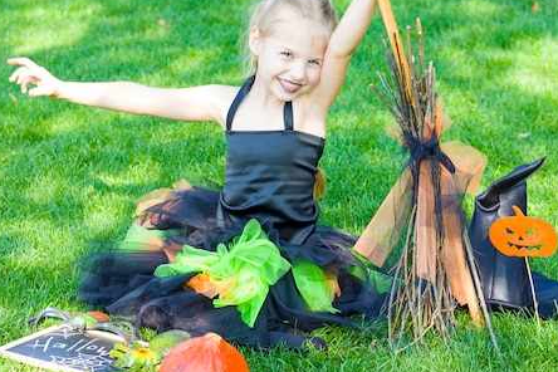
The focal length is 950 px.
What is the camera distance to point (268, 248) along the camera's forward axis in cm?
318

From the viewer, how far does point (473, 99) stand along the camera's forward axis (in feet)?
17.6

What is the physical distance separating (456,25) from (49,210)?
3482 millimetres

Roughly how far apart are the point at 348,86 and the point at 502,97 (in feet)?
2.96

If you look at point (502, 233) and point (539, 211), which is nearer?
point (502, 233)

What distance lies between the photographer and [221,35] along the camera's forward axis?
6629 millimetres

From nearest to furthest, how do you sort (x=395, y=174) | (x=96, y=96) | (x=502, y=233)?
(x=502, y=233)
(x=96, y=96)
(x=395, y=174)

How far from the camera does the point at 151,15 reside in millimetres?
7127

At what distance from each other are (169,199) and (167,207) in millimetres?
85

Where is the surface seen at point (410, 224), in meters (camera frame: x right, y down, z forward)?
(0.42, 0.12, 3.03)

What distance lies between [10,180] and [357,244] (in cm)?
197

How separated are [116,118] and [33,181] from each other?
92 centimetres

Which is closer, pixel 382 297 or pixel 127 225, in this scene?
pixel 382 297

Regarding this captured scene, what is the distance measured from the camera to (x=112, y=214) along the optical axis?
13.5 feet

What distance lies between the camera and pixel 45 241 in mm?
3840

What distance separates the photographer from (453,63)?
5.93m

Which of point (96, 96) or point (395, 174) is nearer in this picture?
point (96, 96)

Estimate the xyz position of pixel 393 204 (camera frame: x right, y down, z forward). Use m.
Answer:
(0.37, 0.06, 3.07)

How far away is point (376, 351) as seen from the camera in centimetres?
300

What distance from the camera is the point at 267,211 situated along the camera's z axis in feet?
11.2

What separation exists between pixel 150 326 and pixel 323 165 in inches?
64.8

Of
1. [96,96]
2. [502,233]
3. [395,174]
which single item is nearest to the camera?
[502,233]

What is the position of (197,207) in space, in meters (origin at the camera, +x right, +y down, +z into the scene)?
(-0.31, 0.08, 3.63)
